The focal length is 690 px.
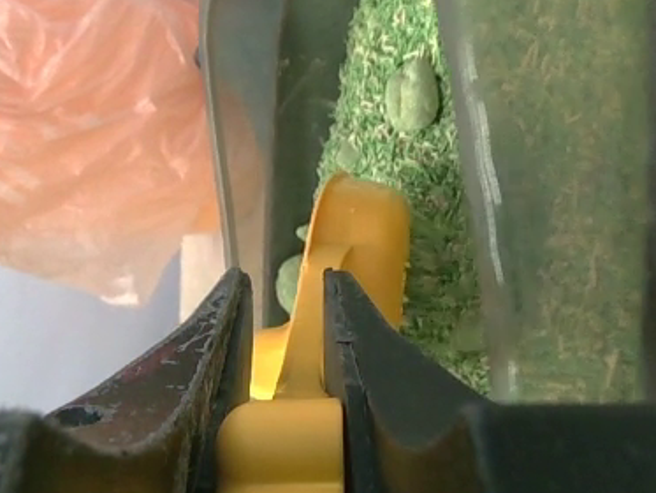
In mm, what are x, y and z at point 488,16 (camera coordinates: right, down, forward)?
(35, -50, 148)

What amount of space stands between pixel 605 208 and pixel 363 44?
0.721 ft

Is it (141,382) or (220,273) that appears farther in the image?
(220,273)

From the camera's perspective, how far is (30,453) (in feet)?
0.11

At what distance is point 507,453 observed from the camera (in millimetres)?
34

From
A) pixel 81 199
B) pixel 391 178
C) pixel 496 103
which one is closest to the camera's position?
pixel 496 103

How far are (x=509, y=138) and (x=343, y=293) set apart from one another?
5.5cm

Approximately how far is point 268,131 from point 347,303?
0.26m

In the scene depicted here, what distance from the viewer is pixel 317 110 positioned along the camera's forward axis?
376mm

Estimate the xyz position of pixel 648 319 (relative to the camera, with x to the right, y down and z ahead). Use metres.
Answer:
(0.072, 0.016, 0.157)

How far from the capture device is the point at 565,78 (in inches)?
5.99

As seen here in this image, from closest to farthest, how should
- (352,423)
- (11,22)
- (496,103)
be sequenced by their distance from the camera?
(352,423) → (496,103) → (11,22)

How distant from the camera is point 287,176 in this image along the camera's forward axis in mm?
376

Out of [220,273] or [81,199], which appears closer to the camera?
[81,199]

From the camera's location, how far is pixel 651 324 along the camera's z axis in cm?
15.6

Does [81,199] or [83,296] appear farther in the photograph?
[83,296]

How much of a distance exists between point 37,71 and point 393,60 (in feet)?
0.88

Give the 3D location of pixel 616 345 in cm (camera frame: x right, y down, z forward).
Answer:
(6.5, 2.2, 15.8)

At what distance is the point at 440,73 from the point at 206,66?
11.4cm

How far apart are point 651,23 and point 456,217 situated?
13.1 cm

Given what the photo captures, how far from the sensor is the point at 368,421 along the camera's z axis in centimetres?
7.4

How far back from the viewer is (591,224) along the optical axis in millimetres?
155

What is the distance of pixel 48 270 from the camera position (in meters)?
0.53
